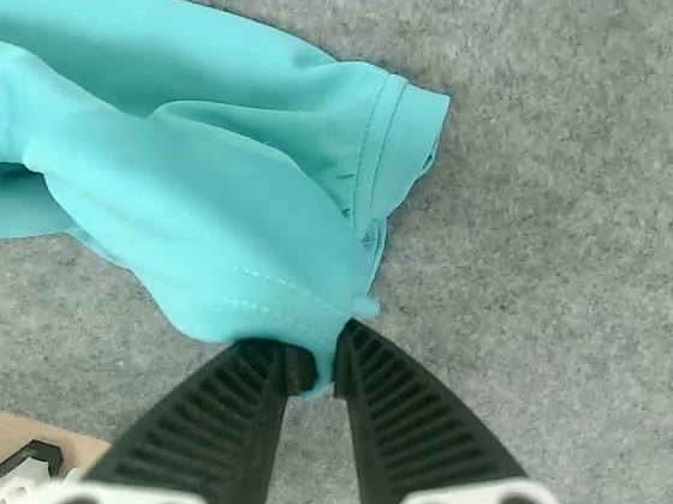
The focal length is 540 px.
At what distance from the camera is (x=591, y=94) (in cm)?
26.5

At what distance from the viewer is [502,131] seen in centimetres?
26.3

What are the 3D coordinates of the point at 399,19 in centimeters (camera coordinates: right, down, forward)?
(2.9, -10.7, 24.5)

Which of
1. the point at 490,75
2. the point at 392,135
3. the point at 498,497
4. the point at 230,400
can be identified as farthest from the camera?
the point at 490,75

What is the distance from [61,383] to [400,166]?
189mm

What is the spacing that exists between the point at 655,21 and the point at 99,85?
0.26 metres

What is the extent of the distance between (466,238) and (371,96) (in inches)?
3.73

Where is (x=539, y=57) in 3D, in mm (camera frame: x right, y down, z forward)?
(98, -95, 257)

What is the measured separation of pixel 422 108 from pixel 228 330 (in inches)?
5.35

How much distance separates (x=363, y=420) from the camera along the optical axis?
99 millimetres

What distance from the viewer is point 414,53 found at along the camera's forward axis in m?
0.25

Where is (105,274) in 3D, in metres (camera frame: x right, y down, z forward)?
(-0.106, 0.010, 0.255)

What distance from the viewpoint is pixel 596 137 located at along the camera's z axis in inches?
10.62

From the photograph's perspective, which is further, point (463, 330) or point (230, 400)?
point (463, 330)

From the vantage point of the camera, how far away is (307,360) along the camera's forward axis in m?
0.12

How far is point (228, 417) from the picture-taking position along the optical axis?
0.318ft

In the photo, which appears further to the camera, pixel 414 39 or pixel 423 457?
pixel 414 39

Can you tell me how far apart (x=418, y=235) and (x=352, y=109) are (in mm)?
80

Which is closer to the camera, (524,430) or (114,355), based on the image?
(114,355)

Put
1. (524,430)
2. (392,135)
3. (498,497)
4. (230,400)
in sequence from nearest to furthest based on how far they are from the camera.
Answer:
(498,497) → (230,400) → (392,135) → (524,430)

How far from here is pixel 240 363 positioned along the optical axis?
0.368 ft

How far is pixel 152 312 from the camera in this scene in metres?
0.26
